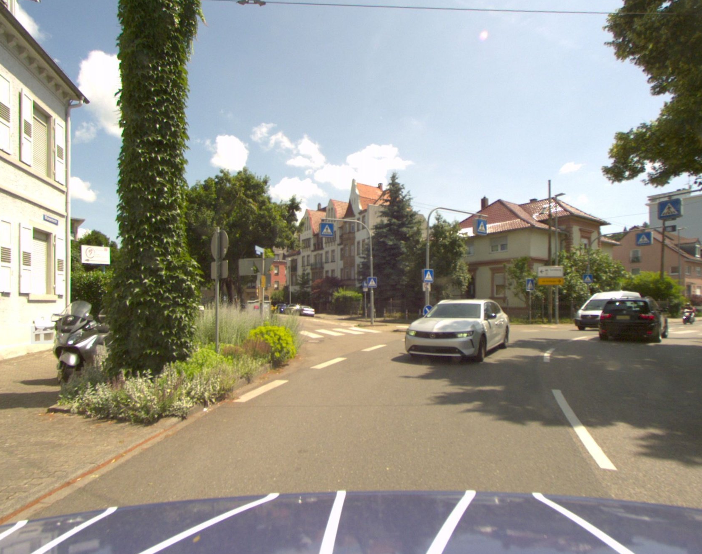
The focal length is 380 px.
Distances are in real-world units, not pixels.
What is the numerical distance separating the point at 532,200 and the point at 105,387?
40.3 m

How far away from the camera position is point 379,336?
15940 mm

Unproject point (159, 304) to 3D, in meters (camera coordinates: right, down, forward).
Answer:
(-2.80, 0.40, 5.50)

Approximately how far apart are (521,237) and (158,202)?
3027cm

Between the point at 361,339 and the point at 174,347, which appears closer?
the point at 174,347

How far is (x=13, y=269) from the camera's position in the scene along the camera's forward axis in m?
9.80

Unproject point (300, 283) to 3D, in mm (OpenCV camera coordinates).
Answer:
(-8204, 1100, 62069)

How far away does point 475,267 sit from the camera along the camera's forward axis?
34300 millimetres

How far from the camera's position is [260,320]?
9537 millimetres

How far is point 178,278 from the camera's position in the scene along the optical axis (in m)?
5.79

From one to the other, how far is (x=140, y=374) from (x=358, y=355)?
628 cm

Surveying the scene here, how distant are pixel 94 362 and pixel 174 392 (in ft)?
10.1

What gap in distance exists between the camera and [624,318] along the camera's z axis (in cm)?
1338

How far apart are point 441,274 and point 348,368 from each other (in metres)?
22.4

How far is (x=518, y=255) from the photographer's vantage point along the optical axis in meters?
31.1

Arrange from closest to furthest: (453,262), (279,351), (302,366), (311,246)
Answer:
(279,351) < (302,366) < (453,262) < (311,246)

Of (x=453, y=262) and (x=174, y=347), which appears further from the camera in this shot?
(x=453, y=262)

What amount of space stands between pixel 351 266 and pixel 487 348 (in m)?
48.2

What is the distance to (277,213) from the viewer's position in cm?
2710

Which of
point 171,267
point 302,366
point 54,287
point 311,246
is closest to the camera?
point 171,267

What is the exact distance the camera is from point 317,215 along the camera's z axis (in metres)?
71.2

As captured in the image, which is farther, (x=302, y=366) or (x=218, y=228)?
(x=218, y=228)

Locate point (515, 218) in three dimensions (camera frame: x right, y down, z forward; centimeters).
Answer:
(1390, -485, 3308)
